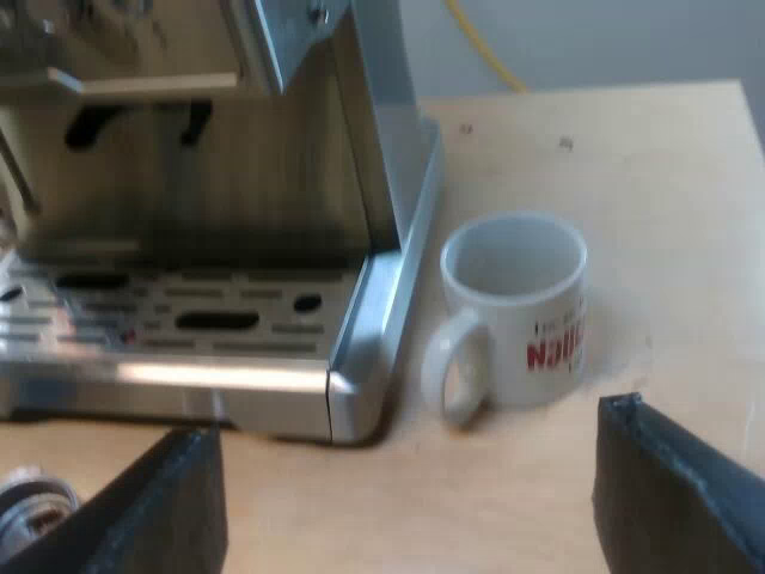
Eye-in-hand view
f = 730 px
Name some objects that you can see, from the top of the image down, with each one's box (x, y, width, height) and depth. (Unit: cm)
silver espresso machine: [0, 0, 442, 444], 50.9 cm
yellow cable: [443, 0, 85, 92], 124.7 cm
white mug: [421, 212, 166, 213], 40.1 cm
round metal object: [0, 466, 79, 98], 38.6 cm

